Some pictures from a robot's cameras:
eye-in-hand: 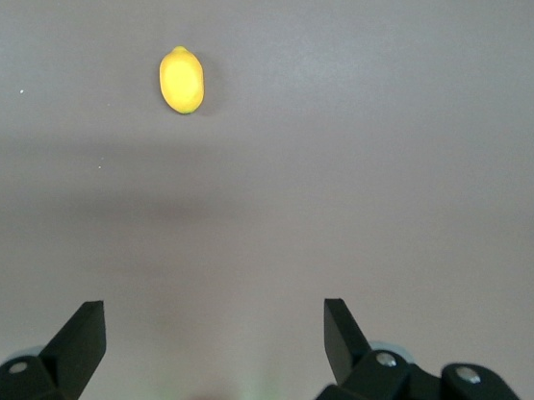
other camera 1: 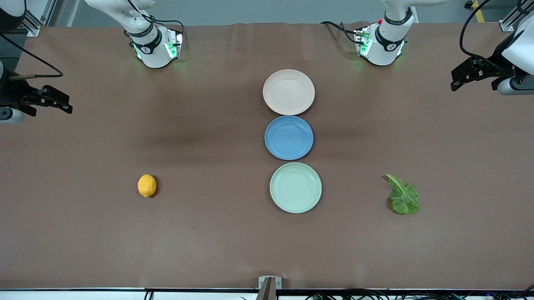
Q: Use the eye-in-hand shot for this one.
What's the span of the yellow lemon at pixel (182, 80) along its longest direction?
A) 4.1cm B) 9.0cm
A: B)
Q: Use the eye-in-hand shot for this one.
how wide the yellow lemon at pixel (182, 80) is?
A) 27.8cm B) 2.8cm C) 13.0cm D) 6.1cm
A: D)
